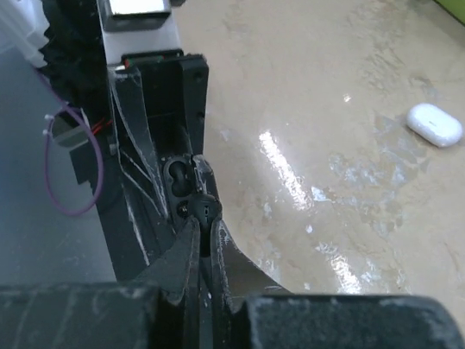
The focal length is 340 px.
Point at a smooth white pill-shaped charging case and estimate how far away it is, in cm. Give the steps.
Pixel: (428, 121)
Edges: (426, 138), (444, 112)
Apparent size = sqrt((444 - 426)^2 + (138 - 112)^2) = 32 px
True size ≈ 3.9 cm
Distance from the camera = focal length * true size / apparent size = 340 * 3.9 / 32 = 41.4 cm
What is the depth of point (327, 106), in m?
0.49
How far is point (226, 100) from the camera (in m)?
0.53
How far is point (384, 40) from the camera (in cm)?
50.5
